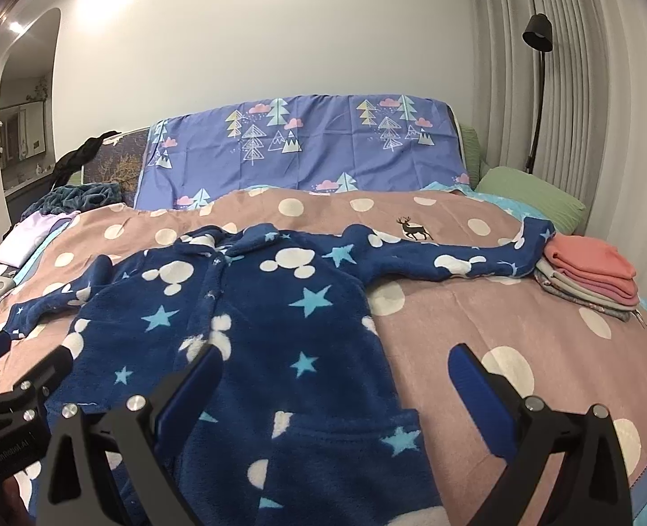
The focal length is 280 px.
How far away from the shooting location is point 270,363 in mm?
243

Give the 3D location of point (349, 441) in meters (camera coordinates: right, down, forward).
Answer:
(0.017, 0.125, 0.164)

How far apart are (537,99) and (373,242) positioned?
3.820ft

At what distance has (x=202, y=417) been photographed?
186mm

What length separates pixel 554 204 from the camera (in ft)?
2.26

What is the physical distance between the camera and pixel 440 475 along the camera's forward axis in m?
0.15

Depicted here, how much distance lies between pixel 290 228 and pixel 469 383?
636 millimetres

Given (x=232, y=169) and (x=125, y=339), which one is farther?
(x=232, y=169)

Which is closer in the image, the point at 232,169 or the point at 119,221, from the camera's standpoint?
the point at 119,221

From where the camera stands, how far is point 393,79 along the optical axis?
1.16 m

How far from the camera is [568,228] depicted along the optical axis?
0.64 m

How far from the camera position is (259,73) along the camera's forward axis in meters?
1.09

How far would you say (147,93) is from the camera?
3.422ft

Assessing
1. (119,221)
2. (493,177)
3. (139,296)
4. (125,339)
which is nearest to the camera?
(125,339)

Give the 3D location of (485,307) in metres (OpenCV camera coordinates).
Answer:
(0.199, 0.055, 0.296)

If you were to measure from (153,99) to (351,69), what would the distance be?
104.9 centimetres

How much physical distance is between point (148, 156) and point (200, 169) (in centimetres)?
30.5

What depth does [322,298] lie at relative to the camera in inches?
12.51

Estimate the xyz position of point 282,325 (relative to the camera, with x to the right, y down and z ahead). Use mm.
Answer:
(-45, 67, 291)

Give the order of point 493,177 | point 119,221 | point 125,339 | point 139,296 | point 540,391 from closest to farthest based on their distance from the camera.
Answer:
point 540,391 < point 125,339 < point 139,296 < point 119,221 < point 493,177

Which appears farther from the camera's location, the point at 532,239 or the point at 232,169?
the point at 232,169

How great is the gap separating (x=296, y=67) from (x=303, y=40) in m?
0.16

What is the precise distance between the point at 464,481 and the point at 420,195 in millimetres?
799
